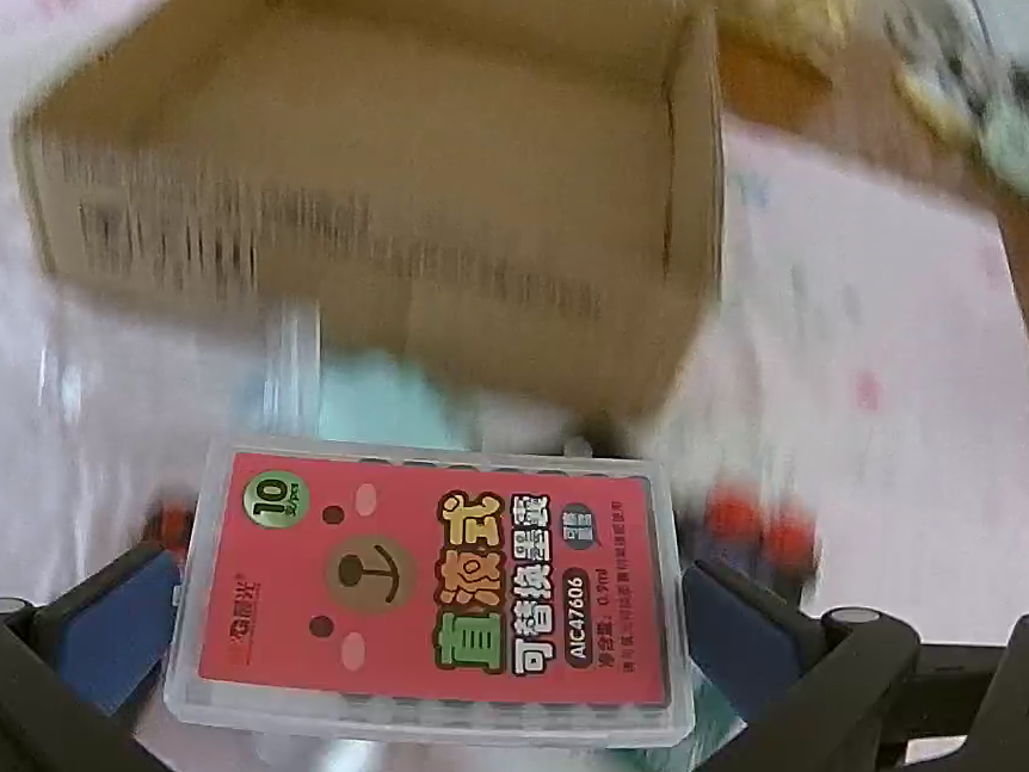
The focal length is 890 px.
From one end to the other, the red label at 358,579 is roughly seven centimetres.
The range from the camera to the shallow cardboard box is forty-two centimetres.
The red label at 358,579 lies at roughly fourteen centimetres from the camera.
